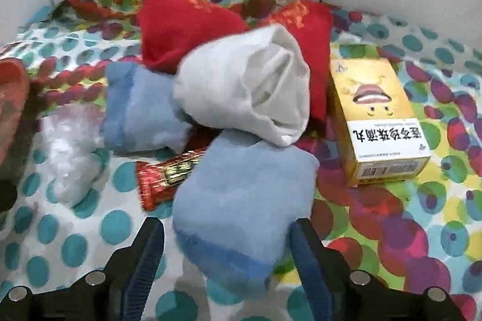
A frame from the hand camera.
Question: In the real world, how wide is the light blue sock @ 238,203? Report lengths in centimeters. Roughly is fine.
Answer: 5 centimeters.

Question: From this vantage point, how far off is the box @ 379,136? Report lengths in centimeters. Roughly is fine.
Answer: 14 centimeters.

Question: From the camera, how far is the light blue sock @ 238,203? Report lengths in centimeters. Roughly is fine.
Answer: 12 centimeters.

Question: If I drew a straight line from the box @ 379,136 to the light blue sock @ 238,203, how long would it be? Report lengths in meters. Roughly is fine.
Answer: 0.09 meters.

